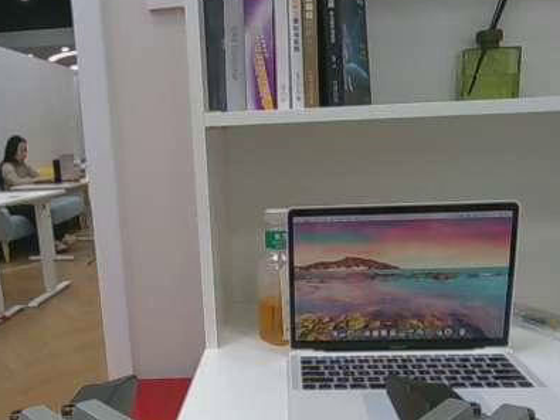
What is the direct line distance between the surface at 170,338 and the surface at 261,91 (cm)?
7.9 centimetres
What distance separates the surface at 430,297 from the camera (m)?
0.111 metres
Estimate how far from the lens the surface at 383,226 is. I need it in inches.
4.3 inches
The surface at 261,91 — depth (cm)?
11.3 centimetres
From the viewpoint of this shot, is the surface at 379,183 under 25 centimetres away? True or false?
true
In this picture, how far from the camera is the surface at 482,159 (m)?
0.136 metres
